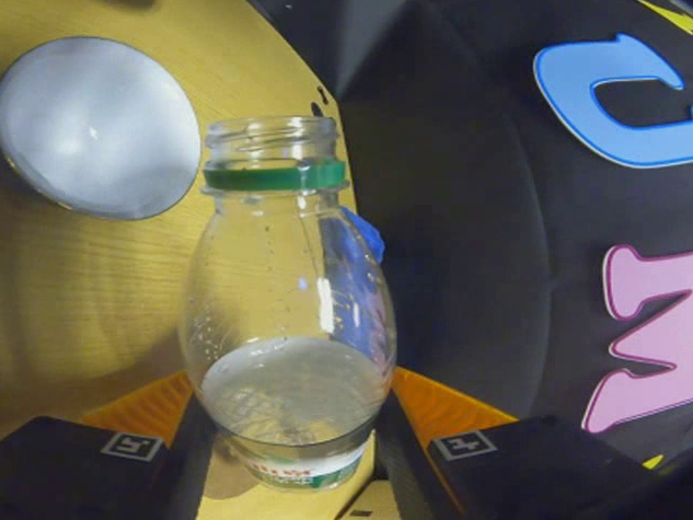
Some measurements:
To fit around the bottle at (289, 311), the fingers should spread 0.059 meters.
